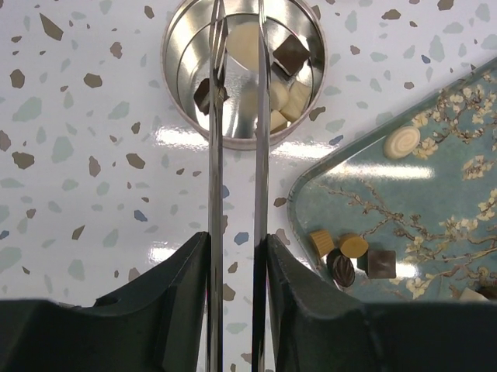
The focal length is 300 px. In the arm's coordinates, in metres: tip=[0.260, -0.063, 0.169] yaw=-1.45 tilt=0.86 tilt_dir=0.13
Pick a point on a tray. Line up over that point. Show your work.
Tray: at (423, 205)
Spot straight below the gripper: (244, 215)
Offset right in the image: about 0.178 m
Offset up in the image: about 0.009 m
Image right, in the arm's axes = (cos(yaw), sin(yaw)) = (cos(-1.45), sin(-1.45)) = (0.121, -0.993)
Image up, in the arm's axes = (-sin(yaw), cos(yaw)) = (0.993, 0.121)
Move = offset right * image right + offset up * image up = 0.178 * (0.121, -0.993) + 0.009 * (0.993, 0.121) = (0.030, -0.176) m
Target = tip + move = (0.260, -0.063) + (0.030, -0.176) = (0.290, -0.239) m
Distance to move = sqrt(0.030^2 + (-0.176)^2) = 0.179 m
Lined up to begin with (within 0.02 m)? 0.179 >= 0.02, so no
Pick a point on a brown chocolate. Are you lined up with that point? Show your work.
Brown chocolate: at (290, 56)
Spot straight below the gripper: (244, 215)
Offset right in the image: about 0.042 m
Offset up in the image: about 0.147 m
Image right, in the arm's axes = (cos(yaw), sin(yaw)) = (cos(-1.45), sin(-1.45)) = (0.121, -0.993)
Image up, in the arm's axes = (-sin(yaw), cos(yaw)) = (0.993, 0.121)
Move = offset right * image right + offset up * image up = 0.042 * (0.121, -0.993) + 0.147 * (0.993, 0.121) = (0.151, -0.024) m
Target = tip + move = (0.260, -0.063) + (0.151, -0.024) = (0.411, -0.087) m
Distance to move = sqrt(0.151^2 + (-0.024)^2) = 0.153 m
Lined up (within 0.02 m)? 0.153 >= 0.02, so no
